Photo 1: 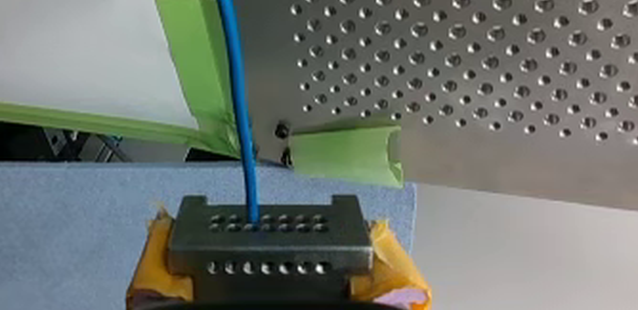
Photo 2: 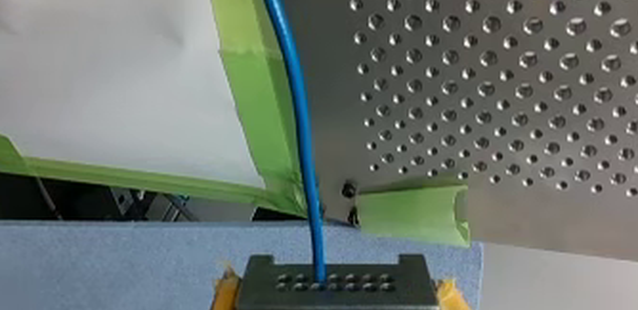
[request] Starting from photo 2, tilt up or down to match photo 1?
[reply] down
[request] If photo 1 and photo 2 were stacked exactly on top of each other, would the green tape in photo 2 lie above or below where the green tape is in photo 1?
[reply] below
